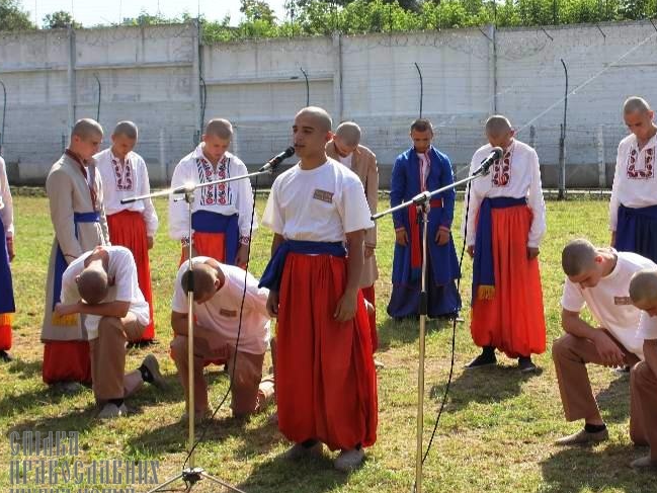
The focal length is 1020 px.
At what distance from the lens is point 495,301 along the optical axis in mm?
8148

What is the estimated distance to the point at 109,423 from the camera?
6.69 m

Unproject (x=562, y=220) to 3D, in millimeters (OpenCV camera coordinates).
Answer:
(3883, -437, 17018)

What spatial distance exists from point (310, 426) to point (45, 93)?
2646 centimetres

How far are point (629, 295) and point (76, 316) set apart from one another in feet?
13.3

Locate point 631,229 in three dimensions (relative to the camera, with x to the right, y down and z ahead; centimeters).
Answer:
(230, -13, 780)

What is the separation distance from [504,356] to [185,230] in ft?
9.35

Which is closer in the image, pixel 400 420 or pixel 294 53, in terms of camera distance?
pixel 400 420

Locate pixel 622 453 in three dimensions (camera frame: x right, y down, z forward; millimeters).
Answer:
(1647, 1159, 5765)

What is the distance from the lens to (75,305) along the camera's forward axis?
6857mm

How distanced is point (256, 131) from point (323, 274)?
883 inches

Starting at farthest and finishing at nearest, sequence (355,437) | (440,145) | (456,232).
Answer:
(440,145)
(456,232)
(355,437)

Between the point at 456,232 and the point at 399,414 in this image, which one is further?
the point at 456,232

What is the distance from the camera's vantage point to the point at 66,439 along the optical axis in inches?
250

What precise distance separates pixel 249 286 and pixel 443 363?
2.28 m

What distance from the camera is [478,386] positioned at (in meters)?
7.51

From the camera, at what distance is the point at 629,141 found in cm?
778

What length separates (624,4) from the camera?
93.1 feet

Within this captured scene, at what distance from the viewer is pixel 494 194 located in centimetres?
809

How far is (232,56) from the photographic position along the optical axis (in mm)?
28162

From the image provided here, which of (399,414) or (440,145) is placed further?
(440,145)

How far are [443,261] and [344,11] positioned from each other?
23349 millimetres

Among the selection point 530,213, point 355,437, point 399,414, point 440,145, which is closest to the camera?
point 355,437
